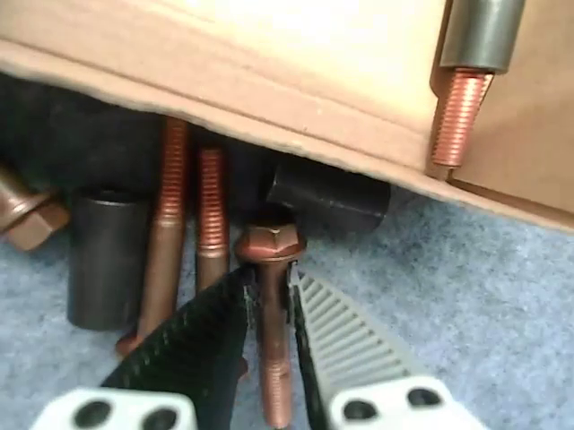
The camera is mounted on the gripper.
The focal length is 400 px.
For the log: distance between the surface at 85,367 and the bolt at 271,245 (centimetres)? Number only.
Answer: 7.2
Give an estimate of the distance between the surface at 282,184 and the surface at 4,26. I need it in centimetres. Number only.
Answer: 8.0
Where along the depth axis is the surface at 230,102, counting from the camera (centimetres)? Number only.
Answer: 11.5
